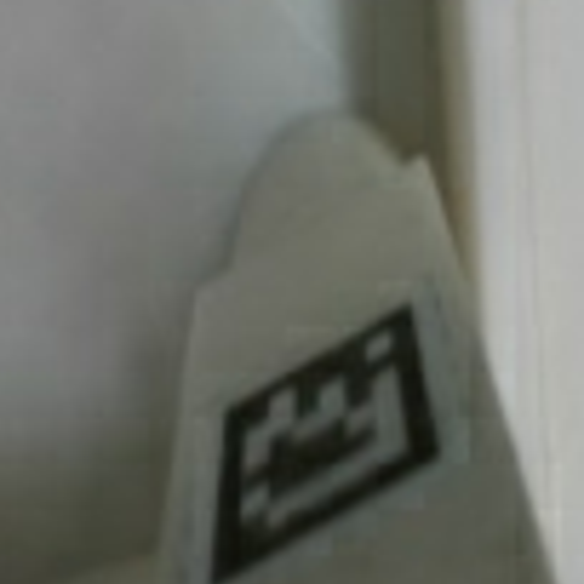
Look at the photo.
Query: Is the surface at (117, 88) at a shallower depth than the surface at (340, 260)?
Result: no
Query: depth from camera for the surface at (260, 506)
Result: 8.1 centimeters
Query: Compute the depth of the surface at (283, 552) in camera coordinates.
Result: 7.5 centimeters
Query: Looking at this photo, is the surface at (214, 449) or the surface at (483, 489) farther from where the picture was taken?
Result: the surface at (214, 449)
Query: What's the depth of the surface at (323, 478) in this frame?
Result: 7.9 centimeters
Query: Determine the distance from the surface at (214, 449) to the surface at (260, 506).
Result: 1.2 centimeters
